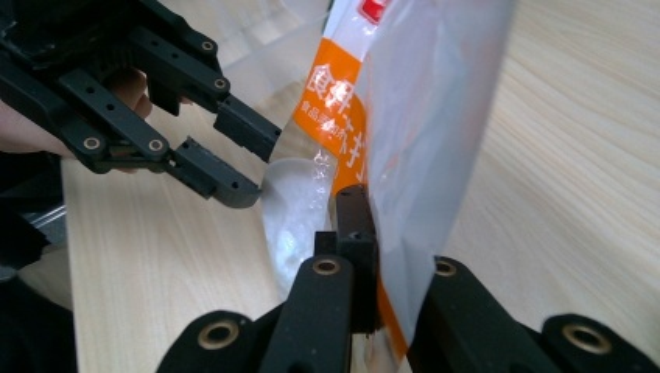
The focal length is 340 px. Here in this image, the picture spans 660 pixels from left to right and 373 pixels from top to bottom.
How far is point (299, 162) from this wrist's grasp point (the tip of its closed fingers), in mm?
49

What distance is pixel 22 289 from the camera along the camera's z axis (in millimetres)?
339

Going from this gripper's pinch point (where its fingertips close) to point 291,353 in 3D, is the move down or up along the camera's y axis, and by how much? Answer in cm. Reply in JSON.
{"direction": "down", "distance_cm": 1.8}

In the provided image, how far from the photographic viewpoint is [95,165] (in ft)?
0.451

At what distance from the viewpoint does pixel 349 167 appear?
12.5 cm

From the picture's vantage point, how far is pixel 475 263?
0.190 m

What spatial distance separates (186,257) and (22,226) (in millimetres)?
401

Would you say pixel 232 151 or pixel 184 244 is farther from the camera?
pixel 232 151

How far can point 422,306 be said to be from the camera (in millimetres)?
66

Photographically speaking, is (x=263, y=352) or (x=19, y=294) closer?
(x=263, y=352)

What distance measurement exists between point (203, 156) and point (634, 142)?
253 mm

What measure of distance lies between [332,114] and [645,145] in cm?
20.7

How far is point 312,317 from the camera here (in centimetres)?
5.7

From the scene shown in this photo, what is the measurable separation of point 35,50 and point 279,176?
0.352 ft

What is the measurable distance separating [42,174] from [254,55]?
45.59 inches

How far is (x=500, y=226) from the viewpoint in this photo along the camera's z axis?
7.83 inches

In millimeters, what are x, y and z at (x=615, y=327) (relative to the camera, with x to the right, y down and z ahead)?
(137, 68, 161)

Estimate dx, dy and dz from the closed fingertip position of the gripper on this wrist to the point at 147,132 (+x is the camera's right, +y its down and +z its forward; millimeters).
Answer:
(-85, -29, 27)

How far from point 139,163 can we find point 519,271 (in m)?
0.196

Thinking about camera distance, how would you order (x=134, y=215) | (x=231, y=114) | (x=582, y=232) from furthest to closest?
(x=134, y=215), (x=582, y=232), (x=231, y=114)

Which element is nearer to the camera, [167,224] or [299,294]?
[299,294]

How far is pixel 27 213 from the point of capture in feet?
3.718

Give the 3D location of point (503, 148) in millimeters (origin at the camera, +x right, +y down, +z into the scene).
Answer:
(117, -26, 226)

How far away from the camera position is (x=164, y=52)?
0.525ft

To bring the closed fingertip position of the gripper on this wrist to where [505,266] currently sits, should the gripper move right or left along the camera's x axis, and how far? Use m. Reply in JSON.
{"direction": "right", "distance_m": 0.088}

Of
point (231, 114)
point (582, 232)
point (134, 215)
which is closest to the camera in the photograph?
point (231, 114)

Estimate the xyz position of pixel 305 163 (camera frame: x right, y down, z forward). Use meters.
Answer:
(-0.010, -0.010, 0.149)
